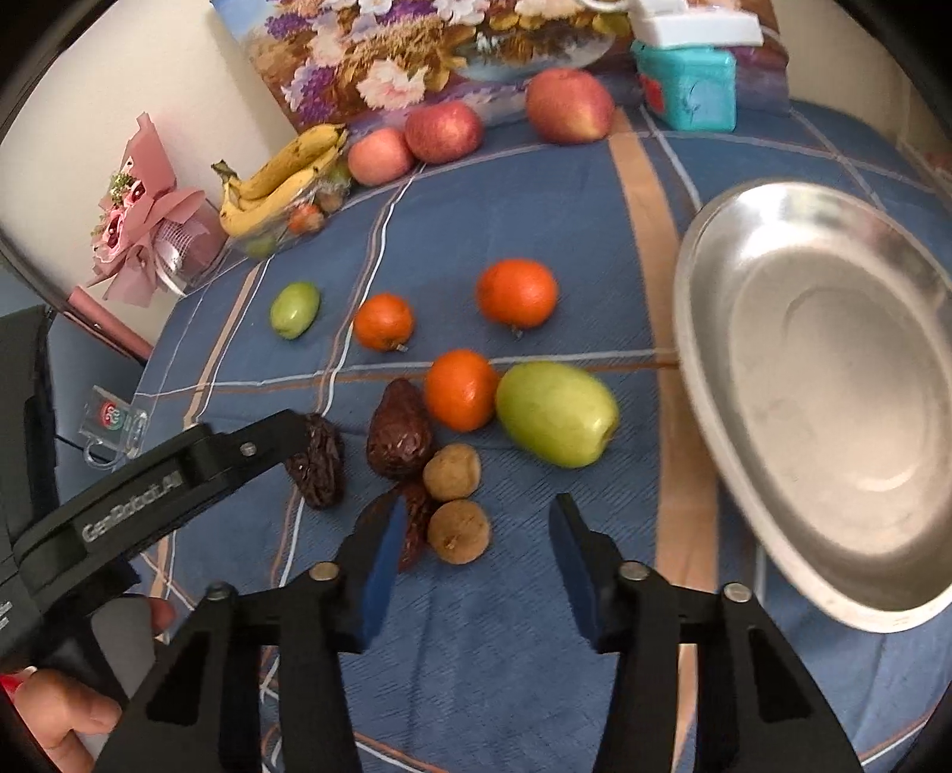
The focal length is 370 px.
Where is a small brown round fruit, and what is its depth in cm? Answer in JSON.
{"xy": [461, 530], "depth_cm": 13.8}
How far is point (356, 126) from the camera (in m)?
0.329
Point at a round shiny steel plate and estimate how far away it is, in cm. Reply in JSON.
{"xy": [772, 345], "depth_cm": 13.0}
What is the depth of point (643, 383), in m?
0.152
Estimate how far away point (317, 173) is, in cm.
31.1
